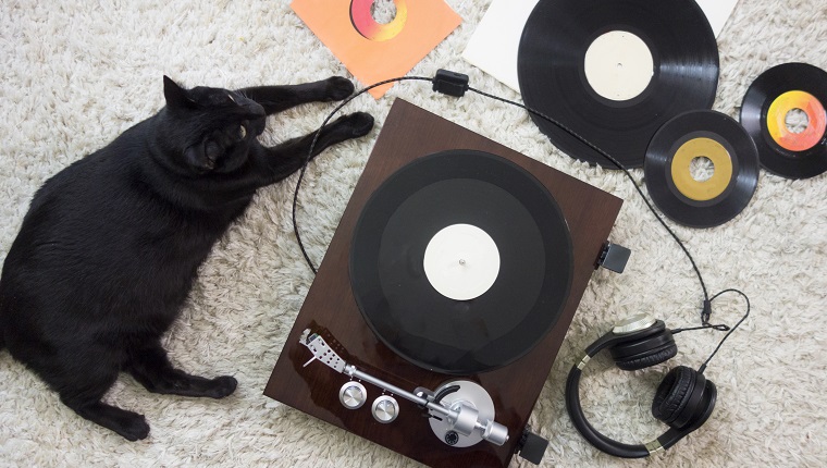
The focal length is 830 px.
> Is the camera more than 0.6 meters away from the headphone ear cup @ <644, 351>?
yes
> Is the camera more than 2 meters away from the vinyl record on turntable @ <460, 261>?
no
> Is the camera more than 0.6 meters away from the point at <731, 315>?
yes
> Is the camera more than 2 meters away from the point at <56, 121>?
no
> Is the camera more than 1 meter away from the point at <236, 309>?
yes
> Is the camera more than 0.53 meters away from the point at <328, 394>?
yes
